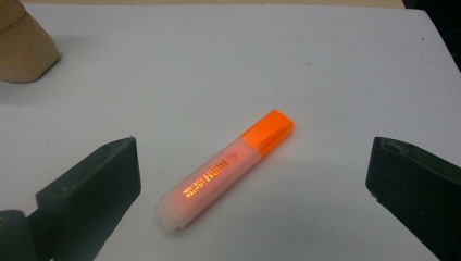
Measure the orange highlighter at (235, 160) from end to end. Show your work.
Real size ≈ 12.4 cm
Endpoints: (161, 222), (288, 117)
Apparent size = √((288 − 161)² + (222 − 117)²) = 165 px
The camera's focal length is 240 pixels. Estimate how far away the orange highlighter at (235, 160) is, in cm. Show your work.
Depth = focal length × real size ÷ apparent size = 240 × 12.4 ÷ 165 = 18.0 cm
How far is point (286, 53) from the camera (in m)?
0.26
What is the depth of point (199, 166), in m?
0.19
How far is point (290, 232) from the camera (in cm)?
15.2
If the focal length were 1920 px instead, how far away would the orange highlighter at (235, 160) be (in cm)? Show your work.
Depth = focal length × real size ÷ apparent size = 1920 × 12.4 ÷ 165 = 144.3 cm
